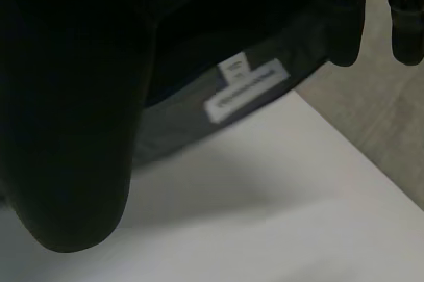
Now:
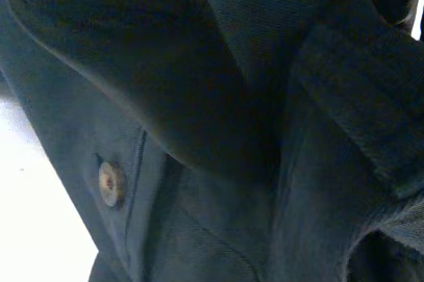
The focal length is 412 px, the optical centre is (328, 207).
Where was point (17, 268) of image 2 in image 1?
out of view
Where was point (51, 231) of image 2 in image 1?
out of view
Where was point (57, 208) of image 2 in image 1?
out of view
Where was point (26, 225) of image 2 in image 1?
out of view
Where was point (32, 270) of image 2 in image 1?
out of view
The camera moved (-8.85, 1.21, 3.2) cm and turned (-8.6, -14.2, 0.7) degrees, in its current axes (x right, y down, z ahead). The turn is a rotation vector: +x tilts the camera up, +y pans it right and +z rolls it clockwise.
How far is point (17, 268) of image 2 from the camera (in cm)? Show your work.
In image 1: out of view, so can't triangulate
Estimated depth: about 32.3 cm
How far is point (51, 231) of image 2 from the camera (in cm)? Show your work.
In image 1: out of view, so can't triangulate
Estimated depth: about 34.4 cm
